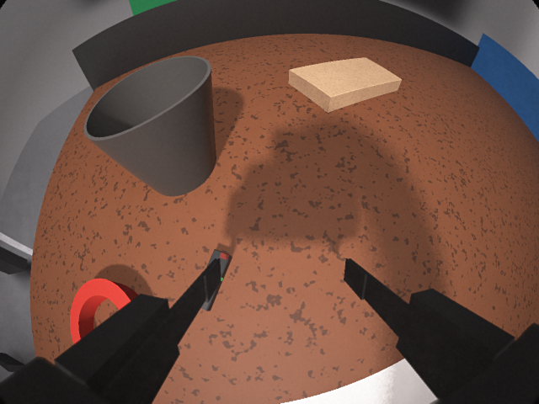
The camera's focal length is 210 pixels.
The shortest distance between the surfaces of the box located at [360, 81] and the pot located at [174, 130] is 16cm.
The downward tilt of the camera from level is 62°.
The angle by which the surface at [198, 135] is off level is 81°.
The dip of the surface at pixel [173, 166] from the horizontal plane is 80°.
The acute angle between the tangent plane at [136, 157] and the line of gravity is 9°.
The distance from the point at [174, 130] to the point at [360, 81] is 31cm.
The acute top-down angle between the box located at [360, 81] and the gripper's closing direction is 32°.
